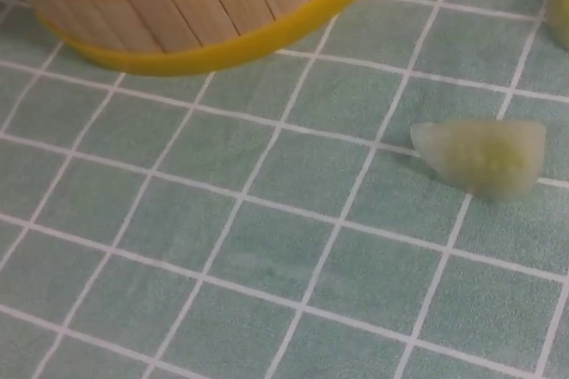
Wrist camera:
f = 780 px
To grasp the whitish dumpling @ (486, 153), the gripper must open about 0.030 m.
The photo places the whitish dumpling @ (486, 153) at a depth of 0.299 m.
